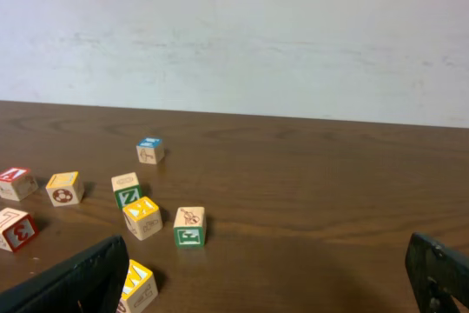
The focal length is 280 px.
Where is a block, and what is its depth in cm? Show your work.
Pixel: (16, 183)
Opposite edges: (7, 170), (24, 198)
Span in the image = √((24 − 7)² + (198 − 170)²) = 33 px
Physical span ≈ 4.2 cm
Distance = focal length × physical span / span in the image = 280 × 4.2 / 33 = 35.6 cm
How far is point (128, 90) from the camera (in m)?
0.598
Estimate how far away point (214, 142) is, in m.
0.504
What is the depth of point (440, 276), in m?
0.077
